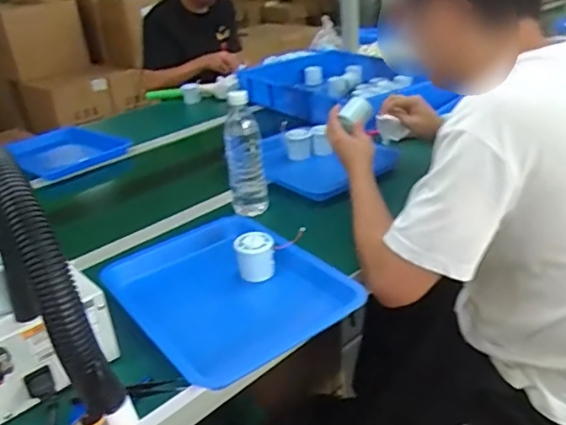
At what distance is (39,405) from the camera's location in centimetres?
60.5

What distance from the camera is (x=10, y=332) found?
1.890 ft

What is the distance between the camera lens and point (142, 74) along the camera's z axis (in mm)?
2492

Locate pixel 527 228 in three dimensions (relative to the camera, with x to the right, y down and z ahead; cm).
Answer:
(32.7, 2.1, 71.8)

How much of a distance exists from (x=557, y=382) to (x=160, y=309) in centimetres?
59.2

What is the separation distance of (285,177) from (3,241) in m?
0.598

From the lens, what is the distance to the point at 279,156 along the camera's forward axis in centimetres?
120.3

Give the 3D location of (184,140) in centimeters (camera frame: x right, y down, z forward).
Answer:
(-26.2, -19.3, 143.5)

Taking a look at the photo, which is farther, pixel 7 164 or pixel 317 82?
pixel 317 82

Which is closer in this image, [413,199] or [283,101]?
[413,199]

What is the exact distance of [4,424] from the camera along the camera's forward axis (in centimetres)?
58.6

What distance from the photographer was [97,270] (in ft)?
2.795

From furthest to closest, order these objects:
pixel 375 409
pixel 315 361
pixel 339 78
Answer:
pixel 339 78
pixel 315 361
pixel 375 409

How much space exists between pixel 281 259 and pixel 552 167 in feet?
1.253

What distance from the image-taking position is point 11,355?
22.54 inches

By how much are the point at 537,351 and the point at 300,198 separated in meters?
0.475

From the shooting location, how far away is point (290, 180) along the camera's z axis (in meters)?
1.250

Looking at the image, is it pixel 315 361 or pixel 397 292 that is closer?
pixel 397 292

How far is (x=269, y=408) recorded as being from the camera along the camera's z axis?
138.1cm

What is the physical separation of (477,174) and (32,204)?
3.047 feet

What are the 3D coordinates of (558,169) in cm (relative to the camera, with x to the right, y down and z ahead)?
(33.4, -5.2, 64.9)

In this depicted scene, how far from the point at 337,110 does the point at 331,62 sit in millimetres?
841

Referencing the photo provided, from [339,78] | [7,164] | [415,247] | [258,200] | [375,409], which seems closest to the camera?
[415,247]
